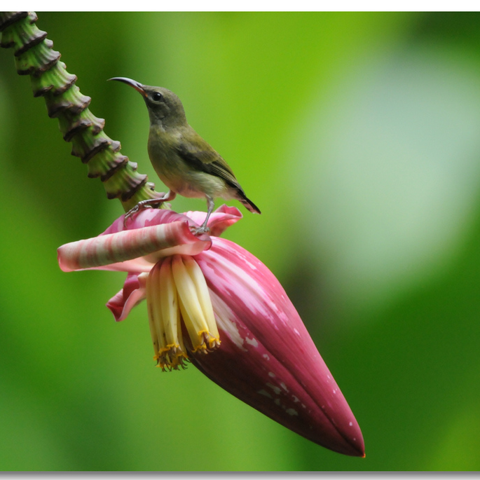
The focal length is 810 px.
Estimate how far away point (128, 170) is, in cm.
40.9
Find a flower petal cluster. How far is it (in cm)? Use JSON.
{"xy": [221, 317], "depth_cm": 41.7}
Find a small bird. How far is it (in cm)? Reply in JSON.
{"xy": [184, 155], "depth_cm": 44.4}
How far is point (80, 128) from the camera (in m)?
0.394
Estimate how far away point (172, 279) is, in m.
0.430
